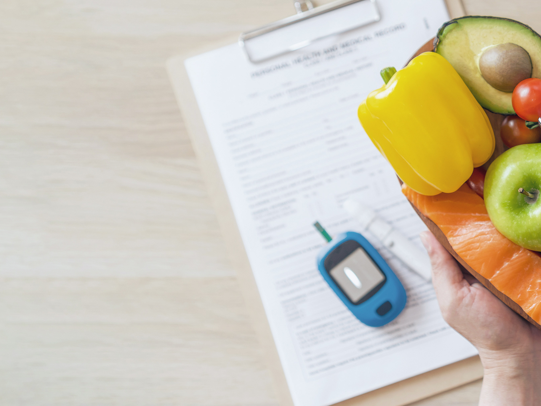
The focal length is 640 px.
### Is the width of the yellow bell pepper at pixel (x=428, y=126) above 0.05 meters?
Yes

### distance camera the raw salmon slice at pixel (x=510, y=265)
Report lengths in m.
0.381 meters

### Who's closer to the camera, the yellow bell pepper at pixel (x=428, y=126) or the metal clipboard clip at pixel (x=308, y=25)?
The yellow bell pepper

